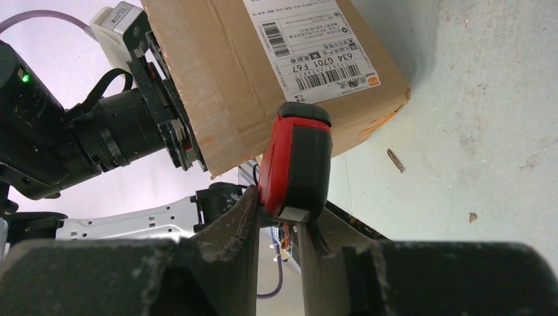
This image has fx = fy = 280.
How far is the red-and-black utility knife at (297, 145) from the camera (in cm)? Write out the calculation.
True size ≈ 4.2 cm
Opposite edges: (289, 221), (302, 103)
Size in pixels = √((302 − 289)² + (221 − 103)²) = 119 px
Distance from the camera = focal length × true size / size in pixels = 280 × 4.2 / 119 = 9.9 cm
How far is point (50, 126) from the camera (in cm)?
18.7
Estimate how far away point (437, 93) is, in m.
0.218
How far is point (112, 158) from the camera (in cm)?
22.1
